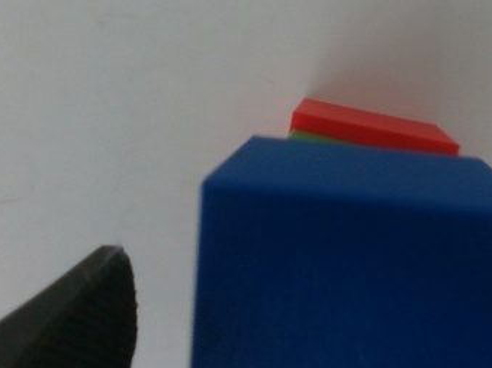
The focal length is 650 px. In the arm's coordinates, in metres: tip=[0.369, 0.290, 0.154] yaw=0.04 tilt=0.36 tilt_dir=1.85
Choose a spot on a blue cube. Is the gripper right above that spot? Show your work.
Blue cube: at (369, 244)
Spot straight below the gripper: (326, 301)
Gap right in the image ≈ 0.007 m
Gap up in the image ≈ 0.011 m
Image right, in the arm's axes = (cos(yaw), sin(yaw)) = (cos(0.04), sin(0.04)) = (0.999, 0.040)
Image up, in the arm's axes = (-sin(yaw), cos(yaw)) = (-0.040, 0.999)
Move = gap right × image right + gap up × image up = 0.007 × (0.999, 0.040) + 0.011 × (-0.040, 0.999) = (0.007, 0.011) m
Goal = tip + move = (0.369, 0.290) + (0.007, 0.011) = (0.376, 0.301) m
Length of the move = √(0.007² + 0.011²) = 0.013 m
Lined up (within 0.02 m)? 0.013 < 0.02, so yes
